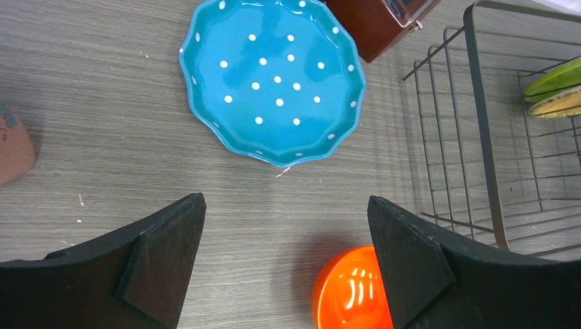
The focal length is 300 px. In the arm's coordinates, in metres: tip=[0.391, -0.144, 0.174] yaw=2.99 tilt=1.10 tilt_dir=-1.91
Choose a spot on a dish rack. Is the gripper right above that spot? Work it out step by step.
Dish rack: pixel (505, 168)
Spot straight below the gripper: (232, 212)
Error right in the picture ≈ 0.390 m
Error up in the picture ≈ 0.069 m
Picture right, in the arm's axes = (cos(yaw), sin(yaw)) = (cos(2.99), sin(2.99)) = (-0.989, 0.151)
Picture up, in the arm's axes = (-sin(yaw), cos(yaw)) = (-0.151, -0.989)
Move = error right · picture right + error up · picture up = 0.390 · (-0.989, 0.151) + 0.069 · (-0.151, -0.989) = (-0.396, -0.009) m
Target = tip + move = (0.391, -0.144) + (-0.396, -0.009) = (-0.005, -0.153) m
Distance to move = √((-0.396)² + (-0.009)²) = 0.396 m
Lined up (within 0.02 m)? 0.396 ≥ 0.02, so no
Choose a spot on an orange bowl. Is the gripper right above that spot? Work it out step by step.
Orange bowl: pixel (349, 306)
Spot straight below the gripper: (232, 212)
Error right in the picture ≈ 0.112 m
Error up in the picture ≈ -0.090 m
Picture right, in the arm's axes = (cos(yaw), sin(yaw)) = (cos(2.99), sin(2.99)) = (-0.989, 0.151)
Picture up, in the arm's axes = (-sin(yaw), cos(yaw)) = (-0.151, -0.989)
Move = error right · picture right + error up · picture up = 0.112 · (-0.989, 0.151) + (-0.090) · (-0.151, -0.989) = (-0.097, 0.106) m
Target = tip + move = (0.391, -0.144) + (-0.097, 0.106) = (0.294, -0.038) m
Distance to move = √((-0.097)² + 0.106²) = 0.144 m
Lined up (within 0.02 m)? 0.144 ≥ 0.02, so no
